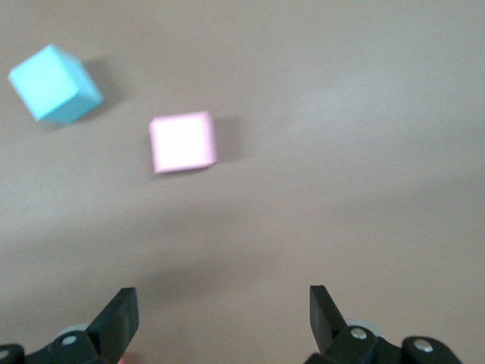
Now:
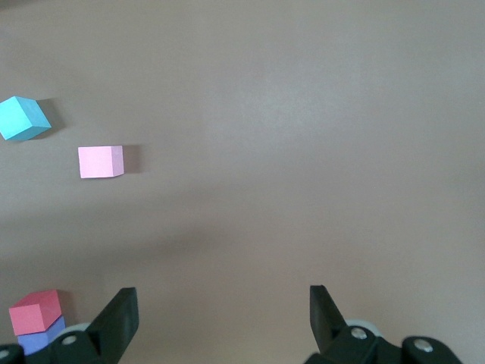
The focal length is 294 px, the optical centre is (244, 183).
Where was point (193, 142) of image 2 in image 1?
[321, 105]
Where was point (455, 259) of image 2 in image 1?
out of view
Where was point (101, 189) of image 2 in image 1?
[180, 191]
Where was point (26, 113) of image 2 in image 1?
[68, 72]
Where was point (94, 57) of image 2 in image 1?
out of view
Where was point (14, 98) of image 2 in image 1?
[52, 48]
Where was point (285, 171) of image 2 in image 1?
[467, 141]
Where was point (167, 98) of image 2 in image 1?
[277, 41]
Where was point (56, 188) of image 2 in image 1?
[113, 193]
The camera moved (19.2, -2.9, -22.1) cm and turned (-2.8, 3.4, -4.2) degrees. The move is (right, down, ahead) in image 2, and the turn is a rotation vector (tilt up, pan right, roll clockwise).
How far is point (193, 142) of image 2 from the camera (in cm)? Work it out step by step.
In image 1: (321, 105)
Lens distortion: small
Without the rotation = (321, 105) rotated by (2.8, -3.4, 4.2) degrees = (310, 96)
Shift in x = 310 − 193 = 117 px
Pixels from centre = 310 − 244 = 66 px
Depth = (focal length × move right − pixels from centre × move ahead) / shift = (294 × 19.2 − 66 × (-22.1)) / 117 = (5644.8 − (-1458.6)) / 117 = 7103.4 / 117 = 60.7 cm
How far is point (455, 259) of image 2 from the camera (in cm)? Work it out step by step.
In image 1: out of view, so can't triangulate
Estimated depth ≈ 65.9 cm
